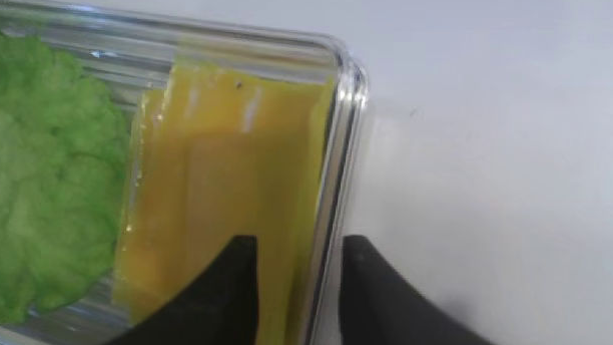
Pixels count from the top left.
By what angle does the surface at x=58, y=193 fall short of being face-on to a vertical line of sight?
Approx. 8 degrees.
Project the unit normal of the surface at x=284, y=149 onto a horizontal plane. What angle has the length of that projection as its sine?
Approx. 29 degrees.
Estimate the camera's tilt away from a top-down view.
Approx. 17 degrees.
